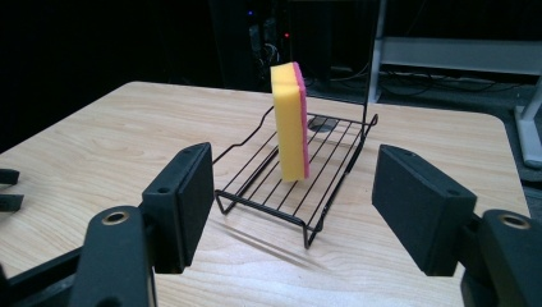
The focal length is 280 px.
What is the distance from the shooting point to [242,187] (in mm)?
359

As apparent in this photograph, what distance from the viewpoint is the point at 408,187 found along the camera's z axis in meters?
0.081

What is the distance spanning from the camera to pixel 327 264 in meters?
0.265

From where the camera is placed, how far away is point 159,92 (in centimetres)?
65.1

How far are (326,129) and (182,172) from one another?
38.1cm

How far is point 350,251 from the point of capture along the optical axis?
272mm

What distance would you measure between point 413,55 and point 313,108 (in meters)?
1.272

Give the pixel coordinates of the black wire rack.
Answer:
(301, 220)

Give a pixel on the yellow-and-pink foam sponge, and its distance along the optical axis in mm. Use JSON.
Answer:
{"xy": [289, 120], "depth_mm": 262}

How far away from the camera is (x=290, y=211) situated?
322 mm

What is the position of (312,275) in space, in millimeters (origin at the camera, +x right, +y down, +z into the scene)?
(39, 114, 258)

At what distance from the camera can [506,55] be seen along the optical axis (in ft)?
4.231

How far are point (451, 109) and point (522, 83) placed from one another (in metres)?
0.482

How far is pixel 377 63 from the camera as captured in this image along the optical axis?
152.0 centimetres

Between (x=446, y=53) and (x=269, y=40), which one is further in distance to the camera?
(x=269, y=40)

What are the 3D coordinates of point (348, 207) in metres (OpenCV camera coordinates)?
(0.088, 0.062, 0.313)

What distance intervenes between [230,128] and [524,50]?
4.925ft

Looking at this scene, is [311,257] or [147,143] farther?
[147,143]

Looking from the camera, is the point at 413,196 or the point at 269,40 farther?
the point at 269,40
